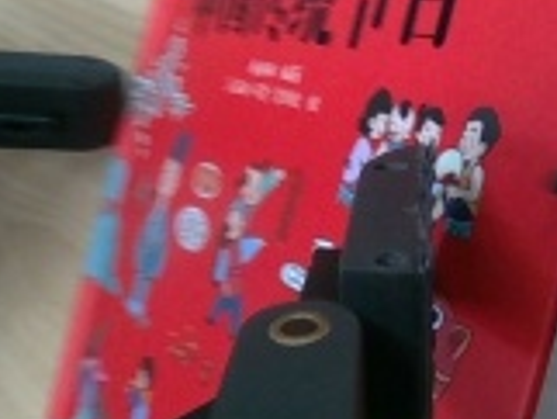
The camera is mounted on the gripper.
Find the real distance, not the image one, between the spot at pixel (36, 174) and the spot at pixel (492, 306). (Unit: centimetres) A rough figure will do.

21

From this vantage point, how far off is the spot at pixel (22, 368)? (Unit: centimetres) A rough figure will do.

28

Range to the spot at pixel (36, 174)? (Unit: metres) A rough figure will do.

0.28

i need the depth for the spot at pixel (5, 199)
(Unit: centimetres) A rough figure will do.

29

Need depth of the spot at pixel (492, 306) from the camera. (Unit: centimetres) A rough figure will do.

11

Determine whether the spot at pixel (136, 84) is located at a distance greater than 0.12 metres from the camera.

yep

